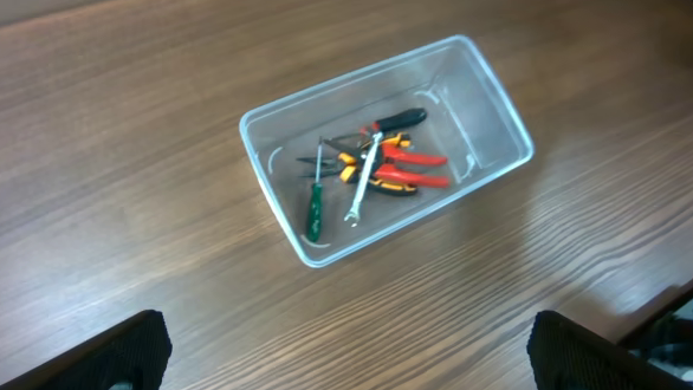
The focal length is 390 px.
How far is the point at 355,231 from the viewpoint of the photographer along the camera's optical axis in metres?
0.50

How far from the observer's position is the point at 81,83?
48.5 centimetres

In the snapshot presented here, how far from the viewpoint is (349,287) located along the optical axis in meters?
0.48

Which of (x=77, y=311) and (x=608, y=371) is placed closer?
(x=608, y=371)

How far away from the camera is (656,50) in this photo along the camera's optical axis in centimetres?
65.6

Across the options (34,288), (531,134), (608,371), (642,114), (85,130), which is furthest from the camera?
(642,114)

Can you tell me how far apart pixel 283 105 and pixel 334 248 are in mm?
187

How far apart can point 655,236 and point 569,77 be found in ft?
0.92

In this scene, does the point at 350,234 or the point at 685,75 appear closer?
the point at 350,234

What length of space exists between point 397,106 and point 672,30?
21.86 inches

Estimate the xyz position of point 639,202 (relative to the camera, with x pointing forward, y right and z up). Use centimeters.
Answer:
(58.0, 45.2, -1.2)

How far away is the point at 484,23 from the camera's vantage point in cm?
60.8

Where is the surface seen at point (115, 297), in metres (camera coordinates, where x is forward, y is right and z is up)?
(0.438, -0.263, -0.116)

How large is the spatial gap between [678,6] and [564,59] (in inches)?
11.43

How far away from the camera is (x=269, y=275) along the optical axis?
0.47m

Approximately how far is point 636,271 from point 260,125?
0.57m

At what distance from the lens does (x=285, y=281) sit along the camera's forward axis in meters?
0.47

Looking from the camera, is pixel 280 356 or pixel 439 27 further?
pixel 439 27

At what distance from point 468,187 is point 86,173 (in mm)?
453

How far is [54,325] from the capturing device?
0.42 m

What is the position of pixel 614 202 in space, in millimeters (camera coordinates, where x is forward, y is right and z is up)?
(572, 407, -12)

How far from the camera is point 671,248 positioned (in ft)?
1.87

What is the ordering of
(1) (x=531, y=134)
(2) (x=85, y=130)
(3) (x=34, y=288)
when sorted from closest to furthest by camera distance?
(3) (x=34, y=288) → (2) (x=85, y=130) → (1) (x=531, y=134)
